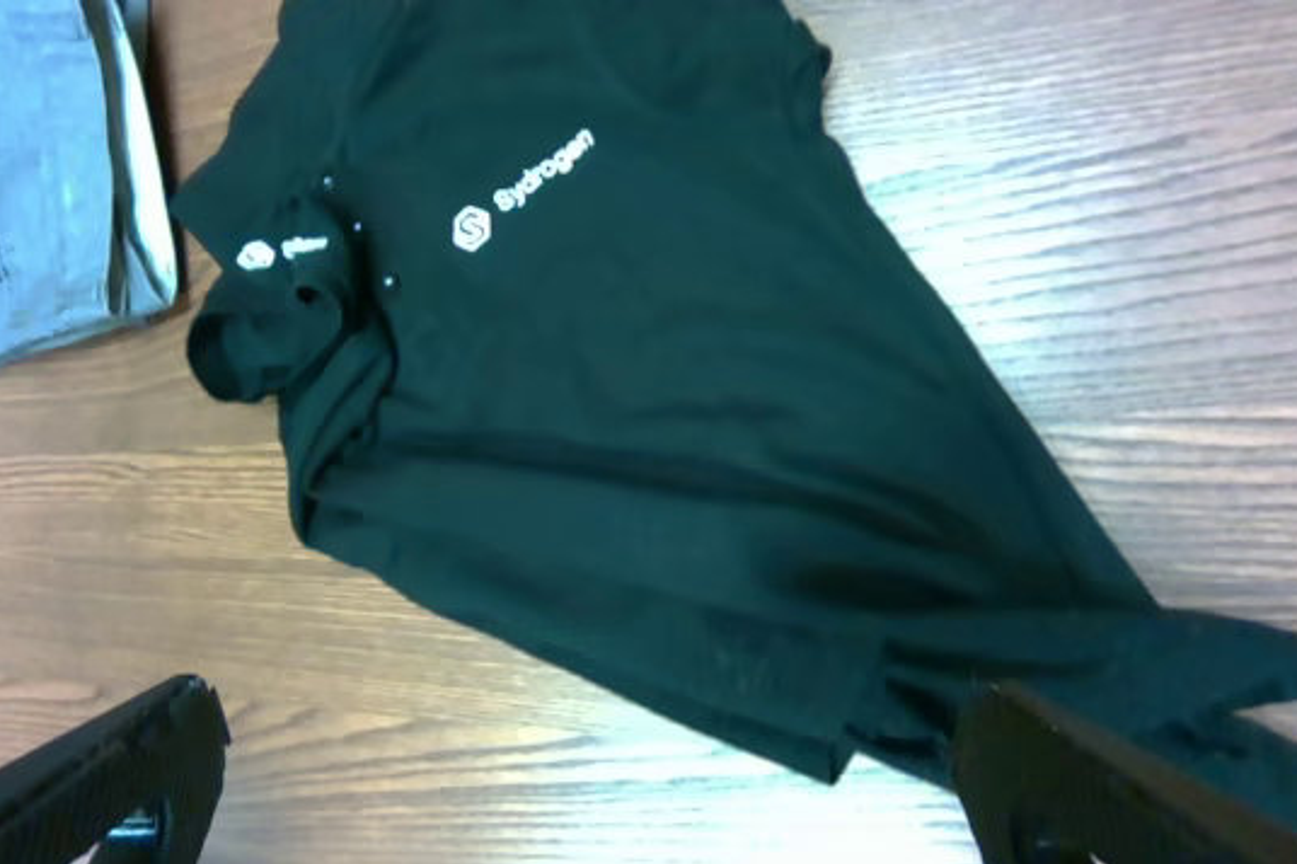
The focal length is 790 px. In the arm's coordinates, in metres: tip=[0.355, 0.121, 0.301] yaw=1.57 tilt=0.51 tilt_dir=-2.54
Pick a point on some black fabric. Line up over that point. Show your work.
Black fabric: pixel (656, 434)
Spot straight below the gripper: (781, 494)
Offset right in the picture ≈ -0.063 m
Offset up in the picture ≈ 0.029 m
Picture right, in the arm's axes = (cos(yaw), sin(yaw)) = (cos(1.57), sin(1.57)) = (0.001, 1.000)
Picture up, in the arm's axes = (-sin(yaw), cos(yaw)) = (-1.000, 0.001)
Move = offset right * picture right + offset up * picture up = -0.063 * (0.001, 1.000) + 0.029 * (-1.000, 0.001) = (-0.029, -0.063) m
New position = tip + move = (0.355, 0.121) + (-0.029, -0.063) = (0.326, 0.058) m
Length of the move = sqrt((-0.029)^2 + (-0.063)^2) = 0.069 m
Lined up to begin with (within 0.02 m)? 0.069 >= 0.02, so no
